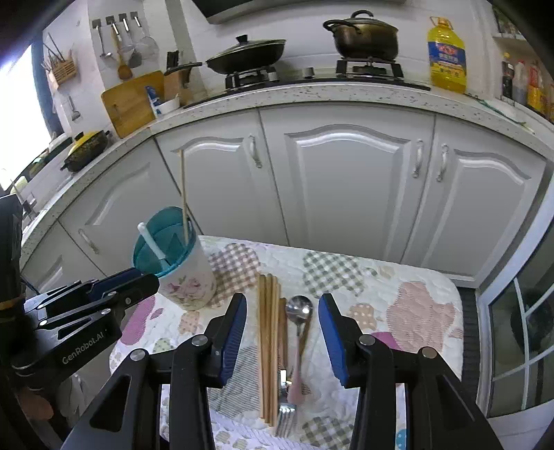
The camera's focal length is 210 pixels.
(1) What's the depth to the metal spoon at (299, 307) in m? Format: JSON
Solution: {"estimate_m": 0.303}
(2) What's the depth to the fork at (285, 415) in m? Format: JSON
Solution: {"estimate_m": 0.205}
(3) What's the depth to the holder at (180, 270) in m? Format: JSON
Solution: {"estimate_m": 0.269}
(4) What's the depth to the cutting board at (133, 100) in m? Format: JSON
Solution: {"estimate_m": 0.666}
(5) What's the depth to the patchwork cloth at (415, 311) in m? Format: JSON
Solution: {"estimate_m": 0.265}
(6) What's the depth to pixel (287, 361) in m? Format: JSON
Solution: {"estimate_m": 0.260}
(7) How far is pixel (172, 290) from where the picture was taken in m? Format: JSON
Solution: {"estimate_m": 0.282}
